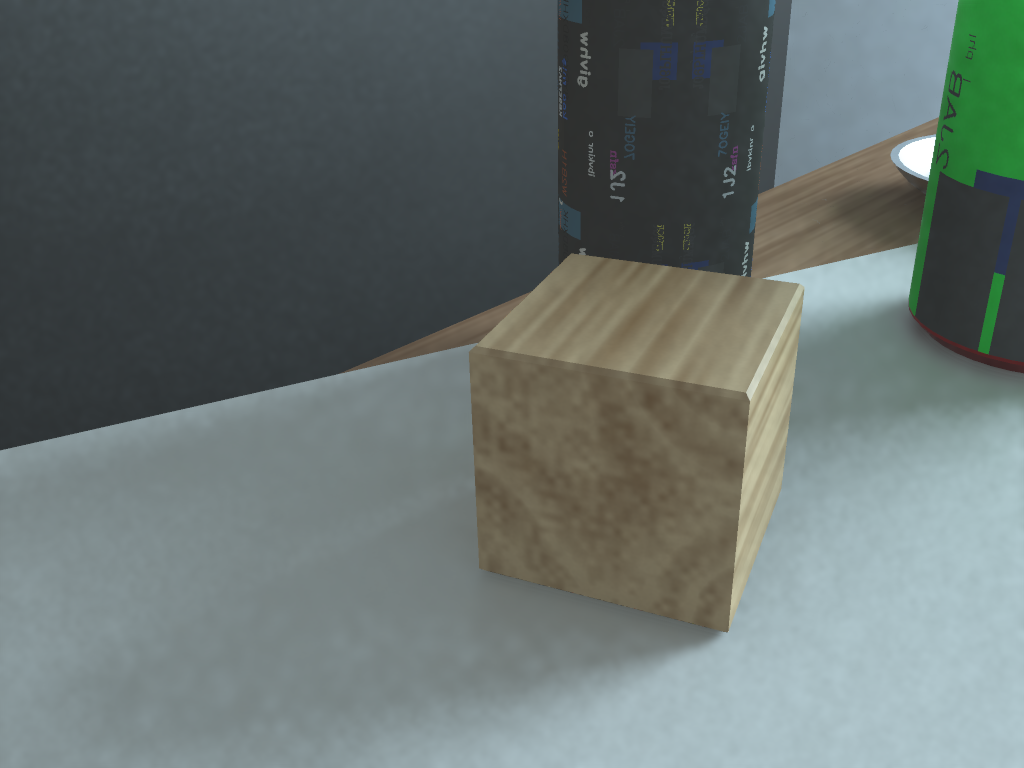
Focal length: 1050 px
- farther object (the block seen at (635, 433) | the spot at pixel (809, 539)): The spot at pixel (809, 539).
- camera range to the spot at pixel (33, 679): 183mm.
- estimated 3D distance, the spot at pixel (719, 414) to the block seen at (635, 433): 15mm.
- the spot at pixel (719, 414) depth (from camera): 169mm.
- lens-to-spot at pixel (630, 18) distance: 233mm.
